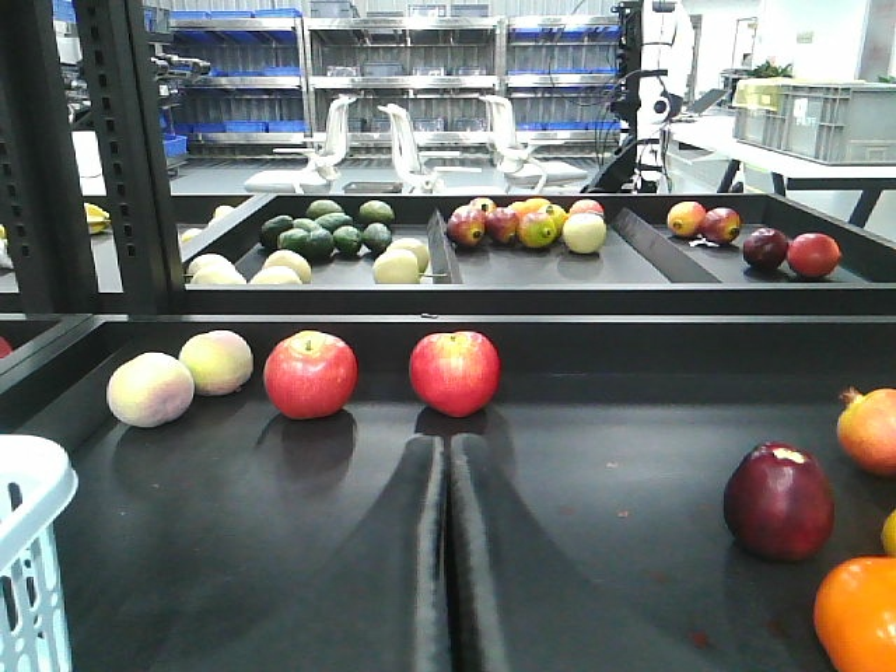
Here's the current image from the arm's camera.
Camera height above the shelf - 14.3 in.
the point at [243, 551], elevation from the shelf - 0.0 in.
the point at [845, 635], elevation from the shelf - 1.7 in.
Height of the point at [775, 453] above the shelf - 3.3 in.
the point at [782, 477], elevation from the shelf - 3.0 in.
